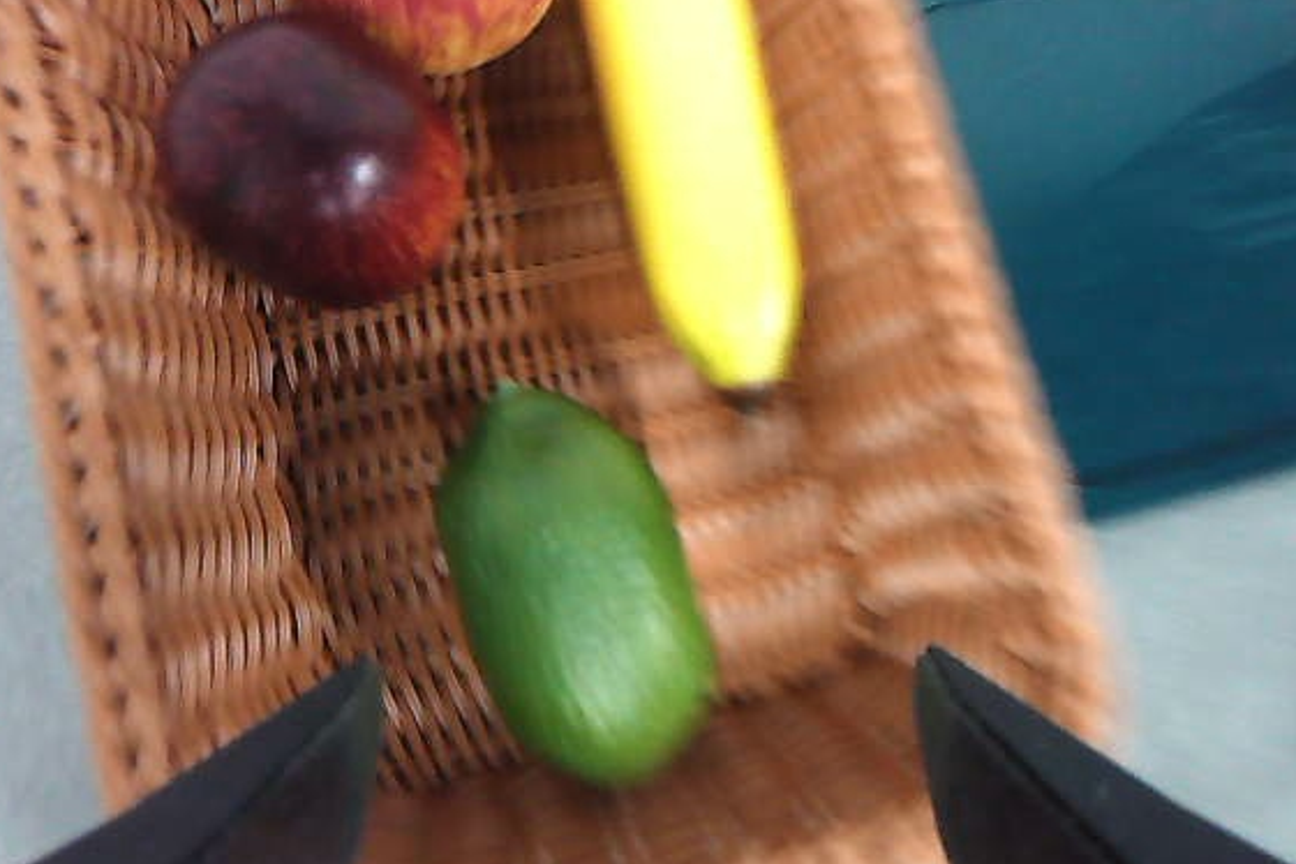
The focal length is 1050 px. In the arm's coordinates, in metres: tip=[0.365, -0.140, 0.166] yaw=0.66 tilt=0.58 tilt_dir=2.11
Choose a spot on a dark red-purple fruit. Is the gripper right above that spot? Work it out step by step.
Dark red-purple fruit: pixel (310, 158)
Going straight down, the gripper lands at: (626, 674)
Gap right in the image ≈ -0.064 m
Gap up in the image ≈ 0.103 m
Image right, in the arm's axes = (cos(yaw), sin(yaw)) = (cos(0.66), sin(0.66)) = (0.790, 0.613)
Image up, in the arm's axes = (-sin(yaw), cos(yaw)) = (-0.613, 0.790)
Move = gap right × image right + gap up × image up = -0.064 × (0.790, 0.613) + 0.103 × (-0.613, 0.790) = (-0.114, 0.042) m
Goal = tip + move = (0.365, -0.140) + (-0.114, 0.042) = (0.251, -0.098) m
Distance to move = √((-0.114)² + 0.042²) = 0.121 m
Lined up (within 0.02 m)? 0.121 ≥ 0.02, so no
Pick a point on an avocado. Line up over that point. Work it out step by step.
Avocado: pixel (576, 583)
Going straight down, the gripper lands at: (626, 674)
Gap right in the image ≈ -0.010 m
Gap up in the image ≈ 0.018 m
Image right, in the arm's axes = (cos(yaw), sin(yaw)) = (cos(0.66), sin(0.66)) = (0.790, 0.613)
Image up, in the arm's axes = (-sin(yaw), cos(yaw)) = (-0.613, 0.790)
Move = gap right × image right + gap up × image up = -0.010 × (0.790, 0.613) + 0.018 × (-0.613, 0.790) = (-0.019, 0.008) m
Goal = tip + move = (0.365, -0.140) + (-0.019, 0.008) = (0.346, -0.132) m
Distance to move = √((-0.019)² + 0.008²) = 0.021 m
Lined up already (within 0.02 m)? 0.021 ≥ 0.02, so no
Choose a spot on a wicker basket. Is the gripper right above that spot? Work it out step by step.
Wicker basket: pixel (79, 451)
Going straight down, the gripper lands at: (626, 674)
Gap right in the image ≈ -0.107 m
Gap up in the image ≈ 0.044 m
Image right, in the arm's axes = (cos(yaw), sin(yaw)) = (cos(0.66), sin(0.66)) = (0.790, 0.613)
Image up, in the arm's axes = (-sin(yaw), cos(yaw)) = (-0.613, 0.790)
Move = gap right × image right + gap up × image up = -0.107 × (0.790, 0.613) + 0.044 × (-0.613, 0.790) = (-0.112, -0.031) m
Goal = tip + move = (0.365, -0.140) + (-0.112, -0.031) = (0.253, -0.171) m
Distance to move = √((-0.112)² + (-0.031)²) = 0.116 m
Lined up (within 0.02 m)? 0.116 ≥ 0.02, so no
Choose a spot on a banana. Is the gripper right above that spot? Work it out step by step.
Banana: pixel (689, 132)
Going straight down, the gripper lands at: (626, 674)
Gap right in the image ≈ 0.015 m
Gap up in the image ≈ 0.124 m
Image right, in the arm's axes = (cos(yaw), sin(yaw)) = (cos(0.66), sin(0.66)) = (0.790, 0.613)
Image up, in the arm's axes = (-sin(yaw), cos(yaw)) = (-0.613, 0.790)
Move = gap right × image right + gap up × image up = 0.015 × (0.790, 0.613) + 0.124 × (-0.613, 0.790) = (-0.064, 0.107) m
Goal = tip + move = (0.365, -0.140) + (-0.064, 0.107) = (0.301, -0.033) m
Distance to move = √((-0.064)² + 0.107²) = 0.125 m
Lined up (within 0.02 m)? 0.125 ≥ 0.02, so no
